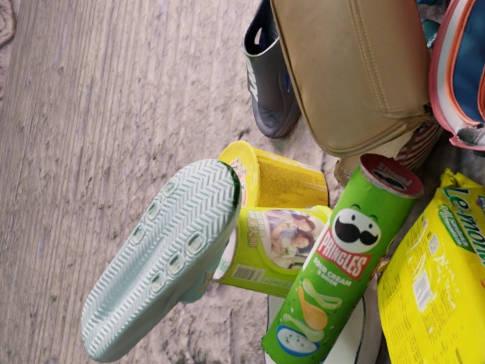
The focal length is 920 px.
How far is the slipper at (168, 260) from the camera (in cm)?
95.0
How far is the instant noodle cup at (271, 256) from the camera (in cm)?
99.2
